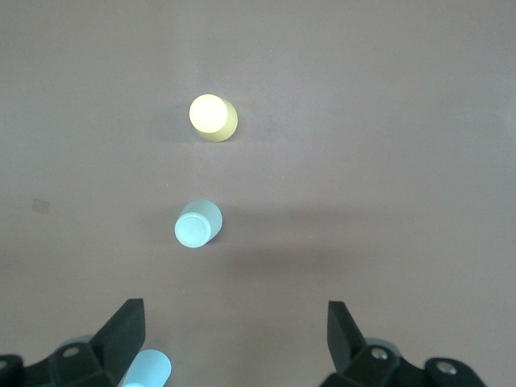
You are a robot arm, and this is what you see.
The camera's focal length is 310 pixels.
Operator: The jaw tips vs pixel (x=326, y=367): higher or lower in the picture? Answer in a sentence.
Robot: The jaw tips are higher in the picture.
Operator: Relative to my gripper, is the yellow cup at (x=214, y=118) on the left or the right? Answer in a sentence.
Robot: I'm going with left.
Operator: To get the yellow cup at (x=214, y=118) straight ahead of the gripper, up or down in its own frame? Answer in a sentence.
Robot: You'd move up.
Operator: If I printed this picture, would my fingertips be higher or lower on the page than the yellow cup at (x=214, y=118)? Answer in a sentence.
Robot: The fingertips are lower in the picture.
